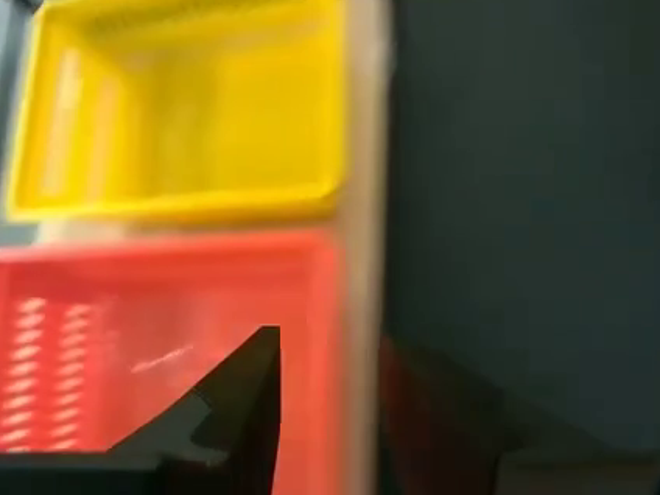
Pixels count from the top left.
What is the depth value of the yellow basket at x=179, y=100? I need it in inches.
Around 11 inches
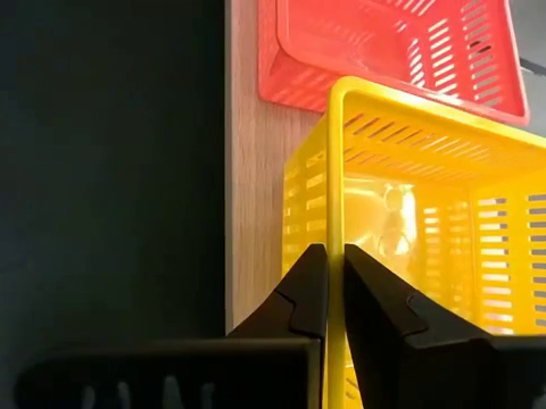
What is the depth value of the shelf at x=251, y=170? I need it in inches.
Around 7 inches
